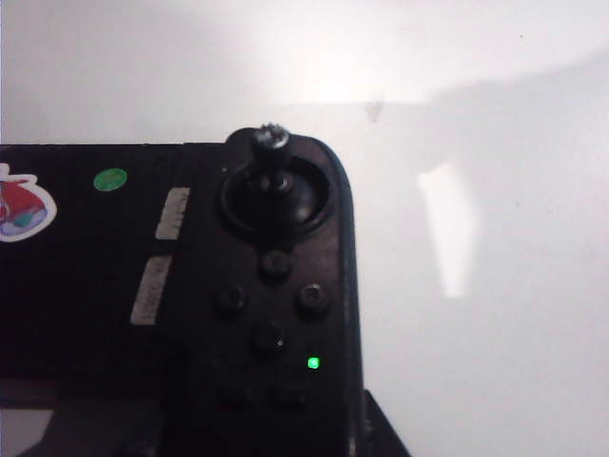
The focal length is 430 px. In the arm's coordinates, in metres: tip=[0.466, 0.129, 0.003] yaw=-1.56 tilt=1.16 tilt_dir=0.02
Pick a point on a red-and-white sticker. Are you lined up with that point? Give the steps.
Red-and-white sticker: pixel (29, 208)
Going straight down, the gripper lands at: (269, 395)
Error right in the picture ≈ -0.072 m
Error up in the picture ≈ 0.050 m
Picture right, in the arm's axes = (cos(yaw), sin(yaw)) = (cos(-1.56), sin(-1.56)) = (0.011, -1.000)
Picture up, in the arm's axes = (-sin(yaw), cos(yaw)) = (1.000, 0.011)
Move = error right * picture right + error up * picture up = -0.072 * (0.011, -1.000) + 0.050 * (1.000, 0.011) = (0.049, 0.073) m
Goal = tip + move = (0.466, 0.129) + (0.049, 0.073) = (0.515, 0.202) m
Length of the move = sqrt(0.049^2 + 0.073^2) = 0.088 m
Lined up (within 0.02 m)? 0.088 >= 0.02, so no
